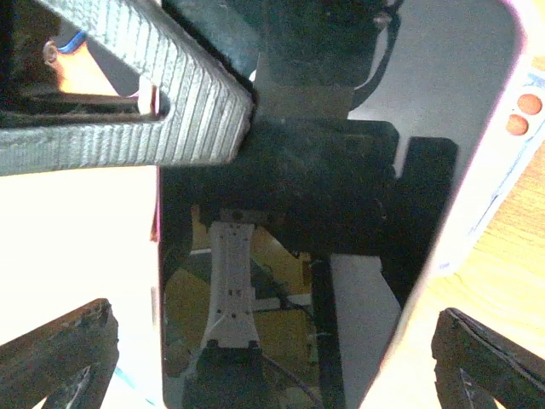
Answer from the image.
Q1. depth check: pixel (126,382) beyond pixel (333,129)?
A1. yes

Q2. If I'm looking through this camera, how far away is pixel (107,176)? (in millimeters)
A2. 259 millimetres

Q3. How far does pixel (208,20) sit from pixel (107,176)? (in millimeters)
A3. 228 millimetres

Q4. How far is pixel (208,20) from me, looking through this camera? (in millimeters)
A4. 64 millimetres

